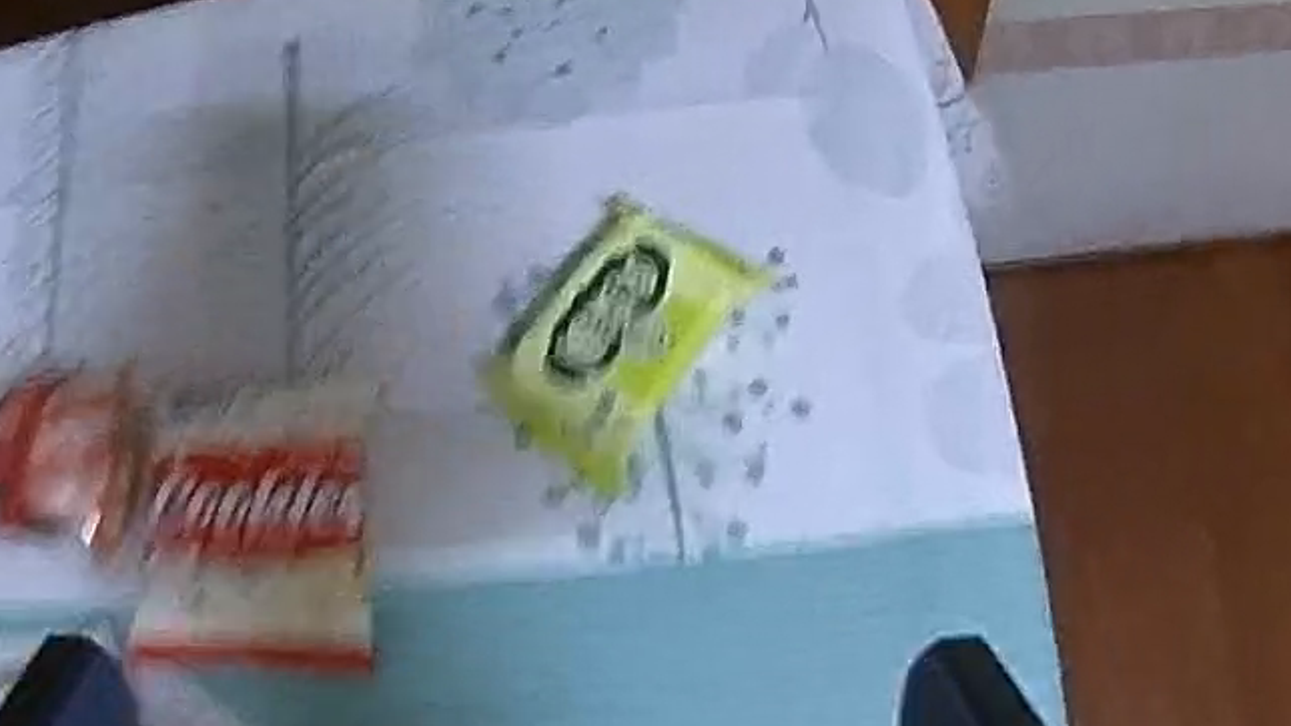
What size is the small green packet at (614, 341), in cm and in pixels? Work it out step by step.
Physical span: about 6.9 cm
Edge pixels: (543, 446), (690, 231)
Apparent span = sqrt((690 - 543)^2 + (446 - 231)^2) = 260 px
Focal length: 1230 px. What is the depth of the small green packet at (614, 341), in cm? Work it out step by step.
Depth = focal length * physical span / apparent span = 1230 * 6.9 / 260 = 32.6 cm
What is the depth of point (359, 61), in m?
0.39
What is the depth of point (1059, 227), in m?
0.95
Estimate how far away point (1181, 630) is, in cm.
87.1
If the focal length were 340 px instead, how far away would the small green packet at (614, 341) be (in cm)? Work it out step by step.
Depth = focal length * physical span / apparent span = 340 * 6.9 / 260 = 9.0 cm
